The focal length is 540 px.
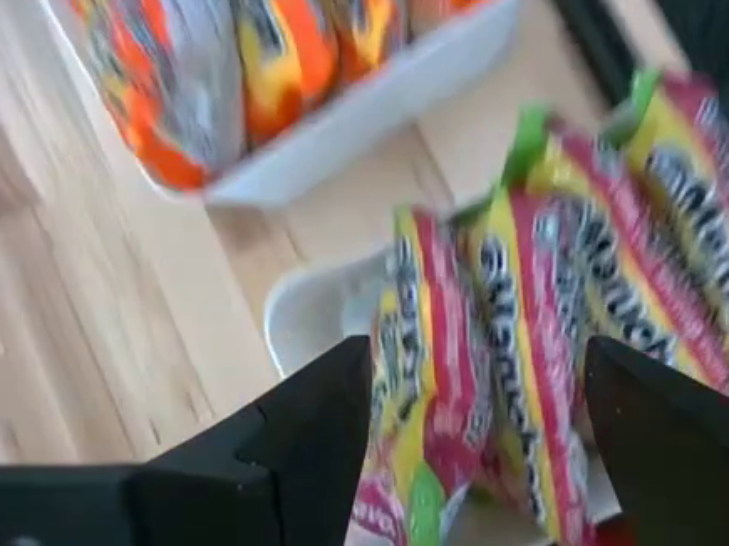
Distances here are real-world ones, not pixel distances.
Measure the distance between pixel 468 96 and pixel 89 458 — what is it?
302 mm

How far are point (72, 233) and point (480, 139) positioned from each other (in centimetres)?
24.8

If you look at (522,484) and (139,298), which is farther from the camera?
(139,298)

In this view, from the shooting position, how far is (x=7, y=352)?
1.152 feet

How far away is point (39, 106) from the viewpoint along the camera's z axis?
35.4 cm

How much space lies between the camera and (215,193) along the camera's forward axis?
24.3cm

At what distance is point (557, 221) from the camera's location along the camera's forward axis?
7.21 inches

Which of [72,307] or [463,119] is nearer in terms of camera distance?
[463,119]

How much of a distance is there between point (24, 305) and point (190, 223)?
0.381 ft

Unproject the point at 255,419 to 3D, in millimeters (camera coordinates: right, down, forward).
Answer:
(-14, 19, 73)

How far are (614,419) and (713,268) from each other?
11.3cm

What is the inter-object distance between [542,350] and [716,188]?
0.258 feet

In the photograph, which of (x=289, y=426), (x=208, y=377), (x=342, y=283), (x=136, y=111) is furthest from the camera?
(x=208, y=377)

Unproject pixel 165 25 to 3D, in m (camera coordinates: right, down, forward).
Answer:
(-0.069, -0.086, 0.197)

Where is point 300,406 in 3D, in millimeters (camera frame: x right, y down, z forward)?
(-8, 18, 76)

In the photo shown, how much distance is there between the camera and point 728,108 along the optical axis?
0.499 meters

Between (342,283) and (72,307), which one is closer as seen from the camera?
(342,283)

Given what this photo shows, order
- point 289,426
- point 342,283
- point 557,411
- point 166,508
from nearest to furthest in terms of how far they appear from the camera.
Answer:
point 166,508 → point 289,426 → point 557,411 → point 342,283

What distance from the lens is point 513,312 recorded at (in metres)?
0.178

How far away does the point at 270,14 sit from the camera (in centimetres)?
22.0

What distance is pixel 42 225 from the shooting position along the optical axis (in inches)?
13.77

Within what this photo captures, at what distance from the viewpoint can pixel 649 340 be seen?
6.94 inches

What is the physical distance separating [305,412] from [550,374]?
121 millimetres
